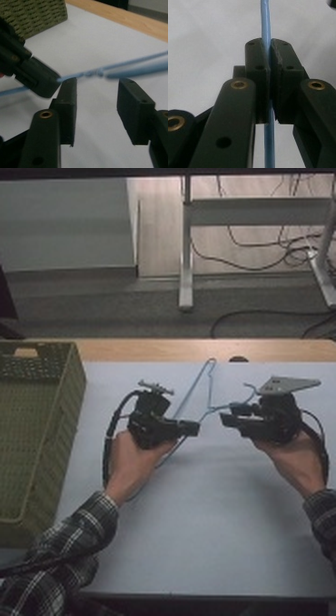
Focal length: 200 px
> Depth reading at the surface at 296,6 (m)? Return JSON.
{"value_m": 0.246}
> Depth reading at the surface at 261,143 (m)? Return JSON.
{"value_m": 0.157}
> Depth reading at the surface at 198,70 (m)? Return JSON.
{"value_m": 0.156}
> Depth reading at the surface at 192,104 (m)? Return JSON.
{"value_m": 0.144}
> Depth reading at the surface at 283,87 (m)? Return JSON.
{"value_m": 0.079}
> Depth reading at the surface at 320,85 (m)? Return JSON.
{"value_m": 0.071}
